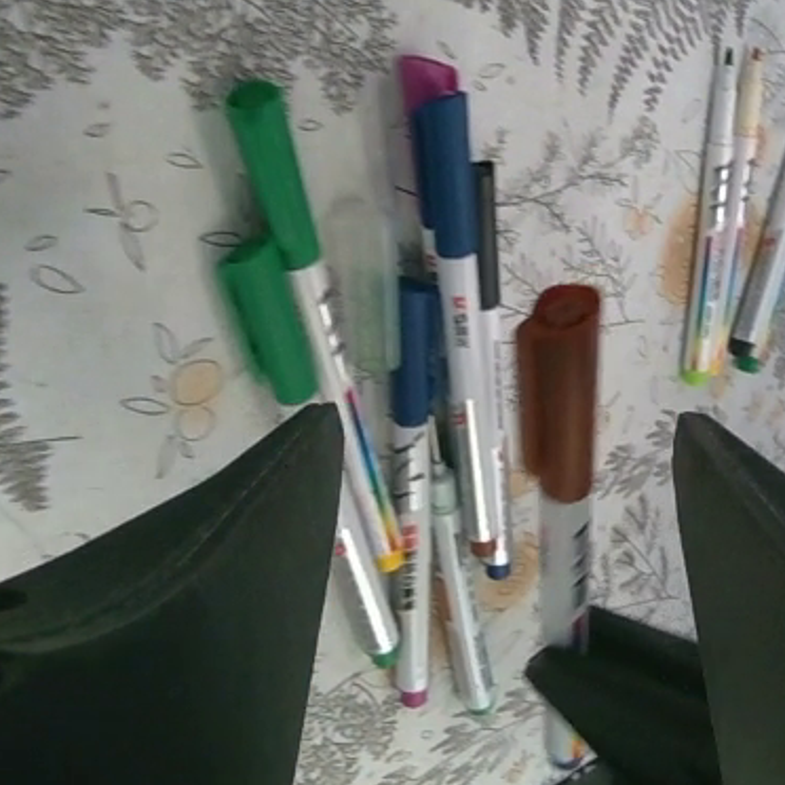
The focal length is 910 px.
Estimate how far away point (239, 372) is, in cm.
21.5
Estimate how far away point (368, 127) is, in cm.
22.6
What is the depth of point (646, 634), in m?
0.189
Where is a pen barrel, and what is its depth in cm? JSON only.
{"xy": [313, 290], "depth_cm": 21.4}
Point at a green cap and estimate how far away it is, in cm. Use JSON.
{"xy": [256, 100], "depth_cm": 19.1}
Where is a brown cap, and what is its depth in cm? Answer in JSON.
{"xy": [562, 332], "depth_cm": 14.4}
